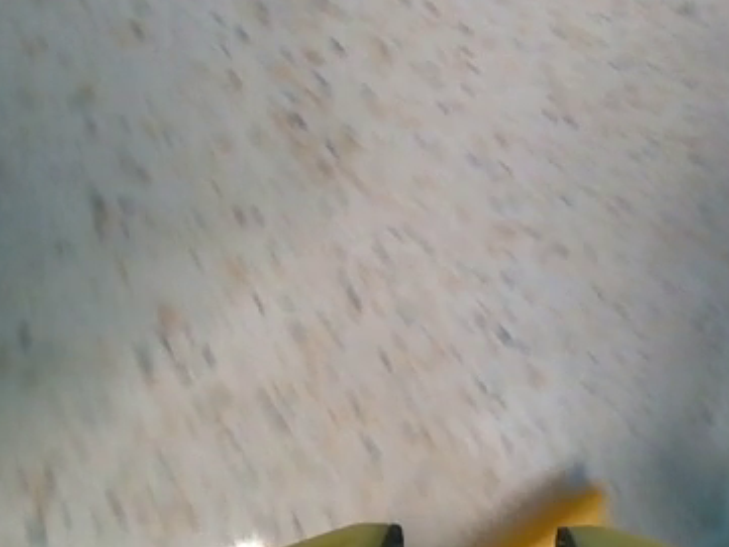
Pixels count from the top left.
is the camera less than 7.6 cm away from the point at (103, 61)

no

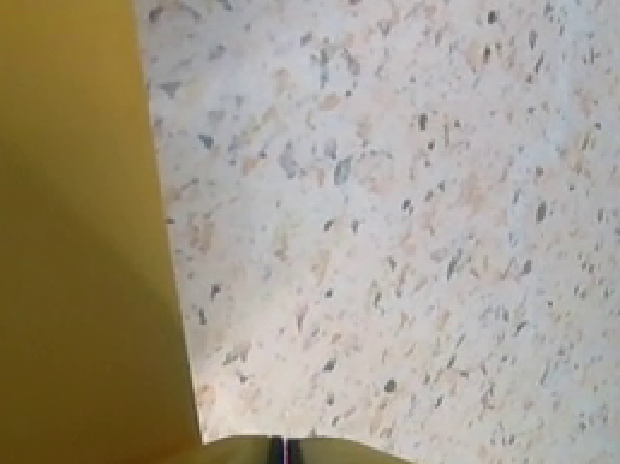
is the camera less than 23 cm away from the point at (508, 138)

yes

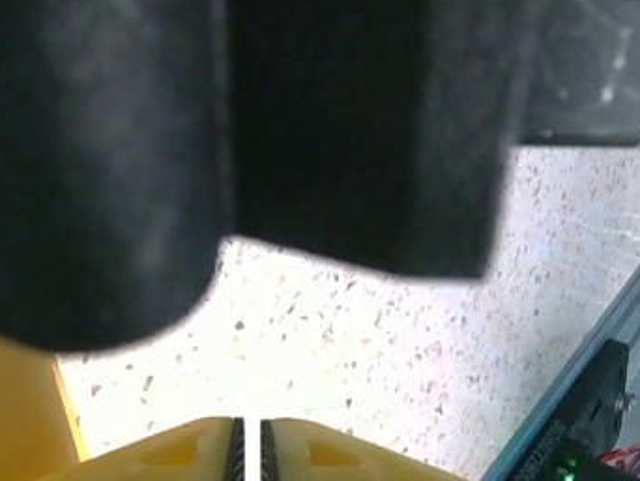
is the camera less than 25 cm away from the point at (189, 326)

yes

